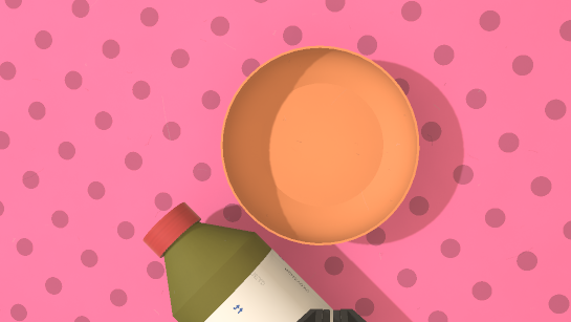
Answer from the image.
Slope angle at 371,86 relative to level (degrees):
37
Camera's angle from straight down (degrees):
10
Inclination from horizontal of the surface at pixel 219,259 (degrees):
48
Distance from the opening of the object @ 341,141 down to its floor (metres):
0.022
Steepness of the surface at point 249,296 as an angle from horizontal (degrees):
31
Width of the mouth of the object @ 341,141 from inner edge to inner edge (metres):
0.104
